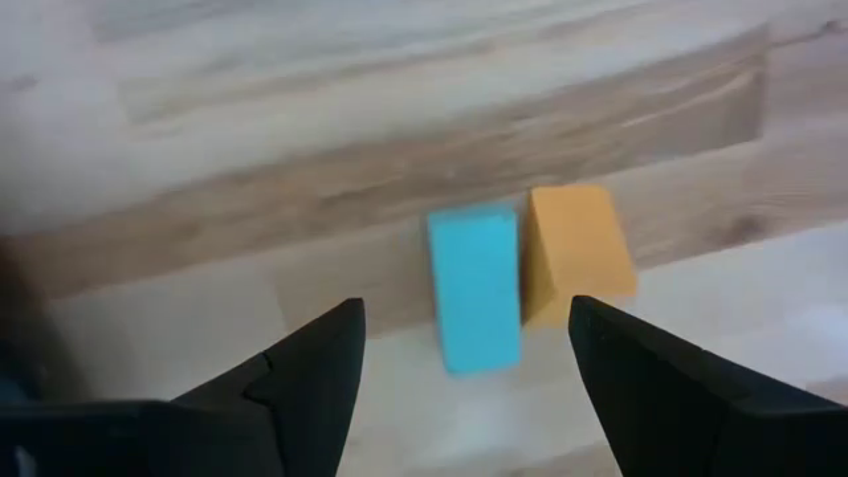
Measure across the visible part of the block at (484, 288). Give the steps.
Real span ~ 2.8 cm
Endpoints: (434, 293), (517, 285)
Apparent span = sqrt((517 - 434)**2 + (293 - 285)**2) = 83 px
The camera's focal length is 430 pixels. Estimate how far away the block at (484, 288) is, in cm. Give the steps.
Distance = focal length * real span / apparent span = 430 * 2.8 / 83 = 14.5 cm
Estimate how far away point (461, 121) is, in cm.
14.3
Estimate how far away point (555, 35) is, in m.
0.138
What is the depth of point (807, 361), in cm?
20.9
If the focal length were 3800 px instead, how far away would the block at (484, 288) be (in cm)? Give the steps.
Distance = focal length * real span / apparent span = 3800 * 2.8 / 83 = 128.2 cm
